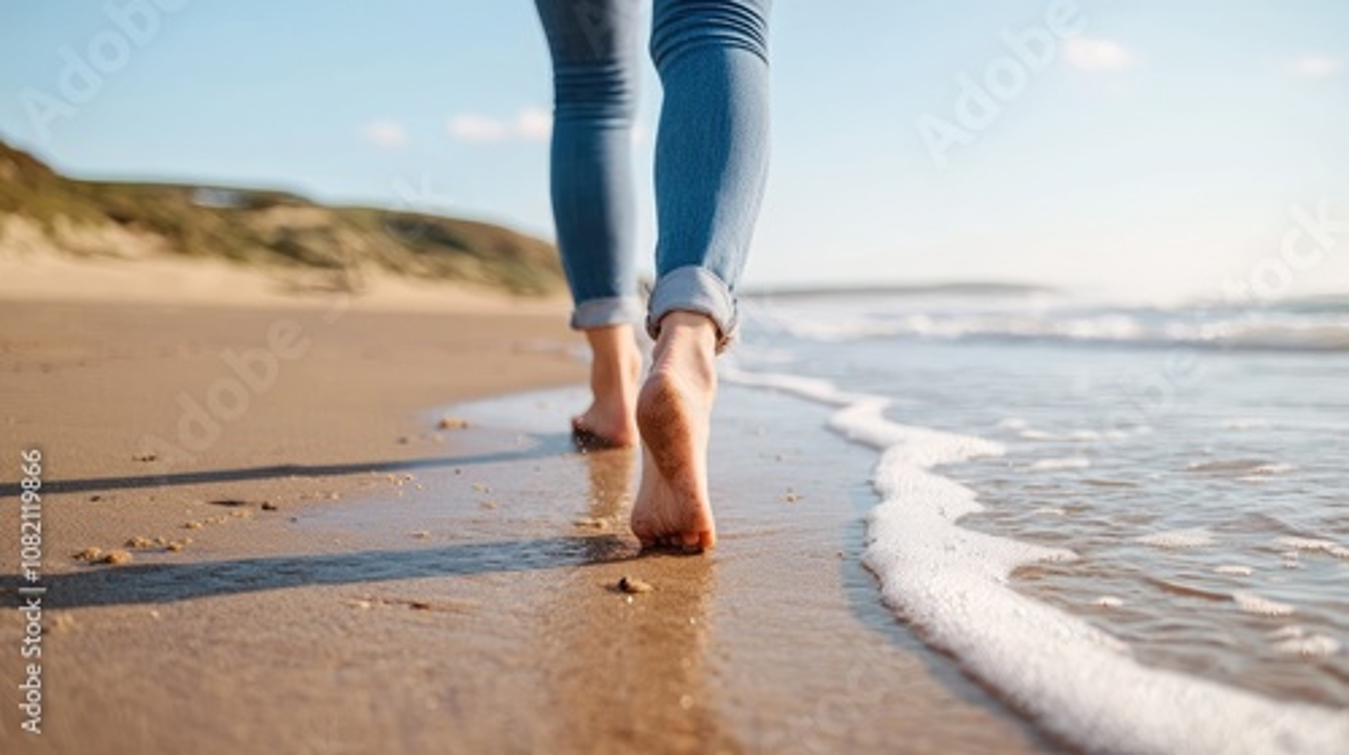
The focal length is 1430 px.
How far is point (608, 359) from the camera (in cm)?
236.3
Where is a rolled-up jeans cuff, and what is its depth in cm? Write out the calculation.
Position in the image: (694, 300)
Edge pixels: (654, 289), (735, 311)
Span in pixels = √((735 - 654)² + (311 - 289)²) = 84 px
Physical span ≈ 9.5 cm
Depth = focal length × physical span / span in pixels = 1430 × 9.5 / 84 = 161.7 cm
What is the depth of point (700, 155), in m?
1.68
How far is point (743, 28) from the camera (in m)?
1.73
